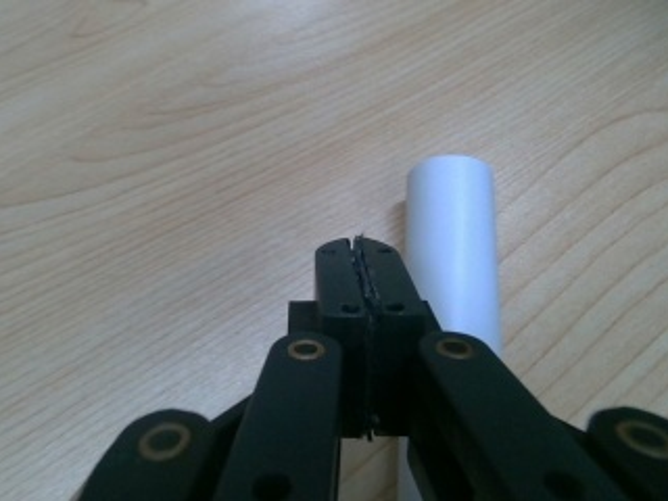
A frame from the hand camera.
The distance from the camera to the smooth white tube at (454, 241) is 12 cm.
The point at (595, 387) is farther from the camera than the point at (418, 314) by 5 cm.
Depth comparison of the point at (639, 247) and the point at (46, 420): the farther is the point at (639, 247).
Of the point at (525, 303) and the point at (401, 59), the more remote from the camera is the point at (401, 59).
